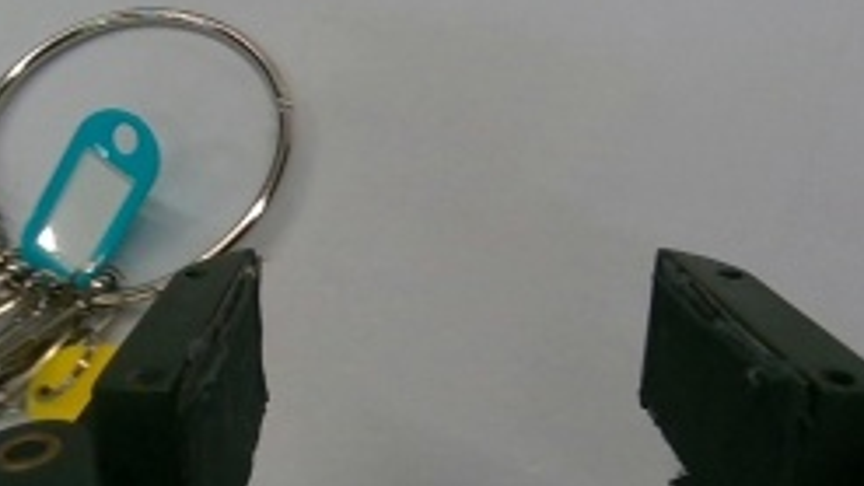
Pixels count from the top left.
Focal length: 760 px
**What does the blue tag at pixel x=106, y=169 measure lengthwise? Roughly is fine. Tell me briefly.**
My estimate is 0.04 m.

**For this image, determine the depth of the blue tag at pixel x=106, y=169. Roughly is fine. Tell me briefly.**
The camera is 0.17 m from the blue tag at pixel x=106, y=169.

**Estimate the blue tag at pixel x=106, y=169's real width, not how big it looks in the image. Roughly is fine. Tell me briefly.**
0.02 m

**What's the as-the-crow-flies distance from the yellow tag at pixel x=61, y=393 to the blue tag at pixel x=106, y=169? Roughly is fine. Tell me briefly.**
Roughly 0.05 m in a straight line.

